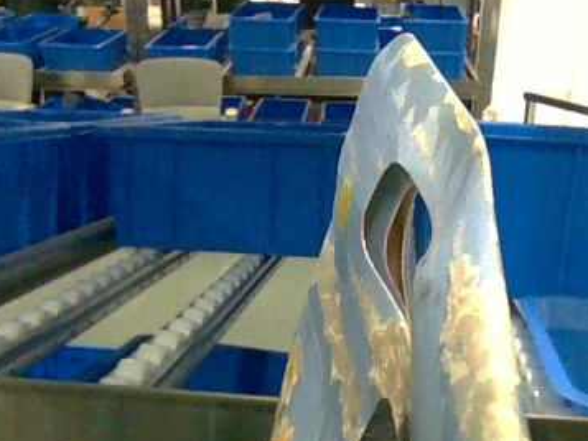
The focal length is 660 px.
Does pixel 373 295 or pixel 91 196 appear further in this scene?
pixel 91 196

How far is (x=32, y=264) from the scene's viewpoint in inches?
28.95

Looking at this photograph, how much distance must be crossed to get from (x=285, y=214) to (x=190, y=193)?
12.5 cm

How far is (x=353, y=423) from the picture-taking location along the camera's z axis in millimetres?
118

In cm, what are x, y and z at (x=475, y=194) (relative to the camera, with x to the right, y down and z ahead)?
(2.2, -0.3, 7.8)

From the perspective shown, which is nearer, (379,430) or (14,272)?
(379,430)

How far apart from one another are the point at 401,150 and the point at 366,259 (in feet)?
0.080

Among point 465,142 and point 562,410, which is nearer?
point 465,142

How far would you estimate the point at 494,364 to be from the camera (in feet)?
0.217

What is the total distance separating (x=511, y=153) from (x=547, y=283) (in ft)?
0.411

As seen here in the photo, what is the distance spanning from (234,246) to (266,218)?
0.056 metres

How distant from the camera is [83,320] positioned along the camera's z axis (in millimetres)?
734

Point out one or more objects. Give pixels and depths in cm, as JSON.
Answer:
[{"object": "flower gift bag", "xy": [458, 305], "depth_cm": 7.2}]

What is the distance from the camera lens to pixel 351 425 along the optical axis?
0.386 ft

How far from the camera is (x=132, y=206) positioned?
870mm

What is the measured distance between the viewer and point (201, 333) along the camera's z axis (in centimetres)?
73.3

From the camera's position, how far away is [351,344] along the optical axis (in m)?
0.128

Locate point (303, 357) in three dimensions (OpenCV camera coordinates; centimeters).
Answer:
(0.3, 3.4, 16.1)
